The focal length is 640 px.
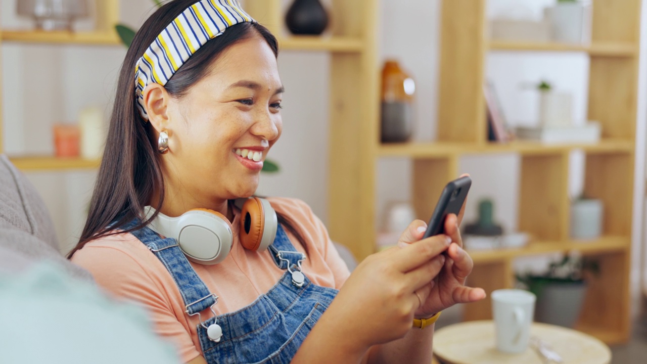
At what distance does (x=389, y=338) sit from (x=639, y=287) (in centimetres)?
325

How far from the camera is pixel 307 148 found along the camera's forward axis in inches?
114

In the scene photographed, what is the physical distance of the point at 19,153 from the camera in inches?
94.6

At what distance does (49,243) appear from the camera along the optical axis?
1.19m

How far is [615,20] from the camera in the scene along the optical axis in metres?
3.00

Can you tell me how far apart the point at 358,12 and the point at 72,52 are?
1124mm

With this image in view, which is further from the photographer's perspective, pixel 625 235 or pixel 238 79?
pixel 625 235

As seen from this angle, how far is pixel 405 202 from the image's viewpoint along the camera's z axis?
9.25ft

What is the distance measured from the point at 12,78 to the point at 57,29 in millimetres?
405

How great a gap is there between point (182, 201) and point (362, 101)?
150 centimetres

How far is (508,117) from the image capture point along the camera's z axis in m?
3.29

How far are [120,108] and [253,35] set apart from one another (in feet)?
0.86

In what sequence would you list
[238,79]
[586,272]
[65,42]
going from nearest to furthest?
[238,79], [65,42], [586,272]

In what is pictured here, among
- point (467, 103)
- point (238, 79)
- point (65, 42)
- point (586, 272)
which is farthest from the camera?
point (586, 272)

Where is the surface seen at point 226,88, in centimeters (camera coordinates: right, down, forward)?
(-16, -15, 103)

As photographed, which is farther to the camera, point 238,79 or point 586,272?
point 586,272

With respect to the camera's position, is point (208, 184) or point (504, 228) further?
point (504, 228)

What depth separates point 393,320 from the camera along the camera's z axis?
836mm

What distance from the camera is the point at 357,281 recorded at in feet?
2.81

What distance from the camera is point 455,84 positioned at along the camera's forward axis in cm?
278

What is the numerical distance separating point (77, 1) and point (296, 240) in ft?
4.43

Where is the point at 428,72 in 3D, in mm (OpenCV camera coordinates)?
(505, -529, 3072)

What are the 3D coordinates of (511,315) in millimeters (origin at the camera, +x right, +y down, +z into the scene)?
(473, 336, 1604)
